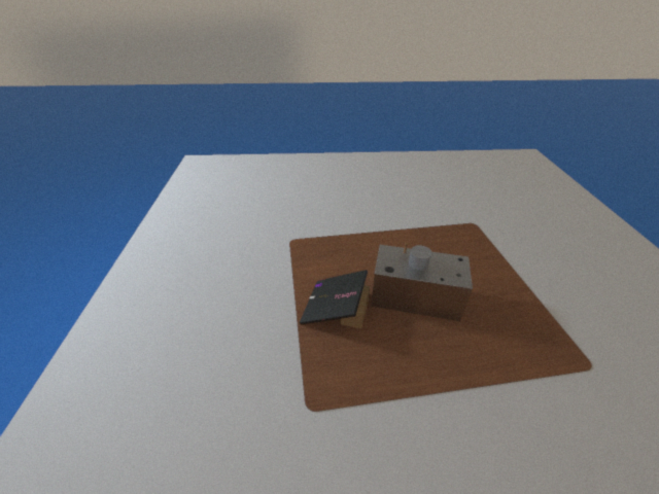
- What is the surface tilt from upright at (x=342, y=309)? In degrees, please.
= 61
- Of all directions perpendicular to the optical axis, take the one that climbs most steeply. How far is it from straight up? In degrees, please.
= 39
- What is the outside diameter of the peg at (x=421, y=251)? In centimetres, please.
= 3.0
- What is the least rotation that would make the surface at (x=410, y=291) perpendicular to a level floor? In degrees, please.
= 0
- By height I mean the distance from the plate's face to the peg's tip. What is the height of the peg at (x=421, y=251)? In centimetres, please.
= 2.3
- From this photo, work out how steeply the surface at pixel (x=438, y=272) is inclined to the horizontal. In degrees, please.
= 0
